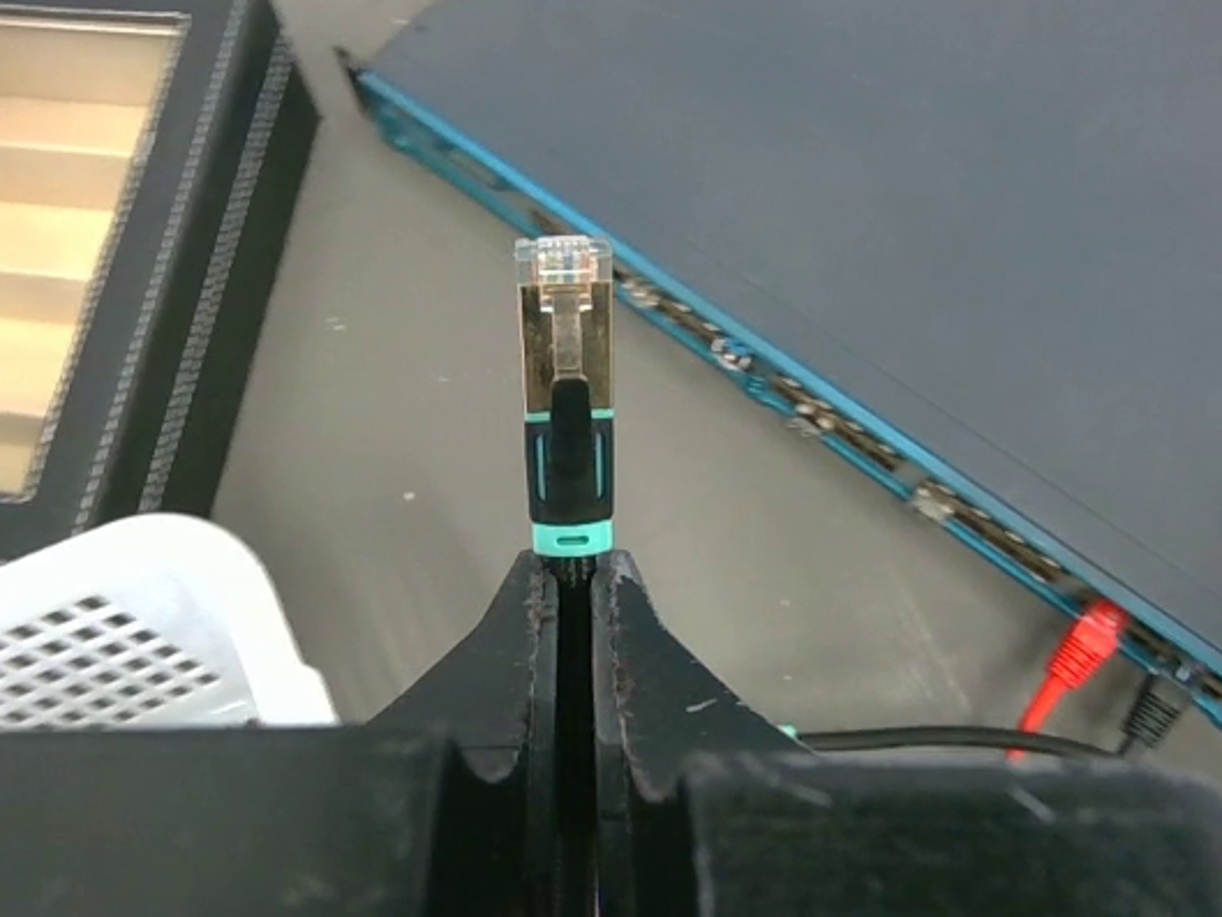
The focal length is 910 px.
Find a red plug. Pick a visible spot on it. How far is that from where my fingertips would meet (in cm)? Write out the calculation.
Where the fingertips would meet: pixel (578, 572), depth ≈ 14.9 cm
Red plug: pixel (1093, 638), depth ≈ 30.2 cm
Forward = object depth - fingertip depth = 30.2 - 14.9 = 15.3 cm
Right of the fingertips ≈ 17.5 cm
Down from the fingertips ≈ 4.2 cm
Total distance = √(forward² + right² + down²) = √(15.3² + 17.5² + 4.2²) = 23.6 cm
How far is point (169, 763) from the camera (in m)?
0.03
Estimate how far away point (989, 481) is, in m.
0.31
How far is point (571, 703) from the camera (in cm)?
10.9
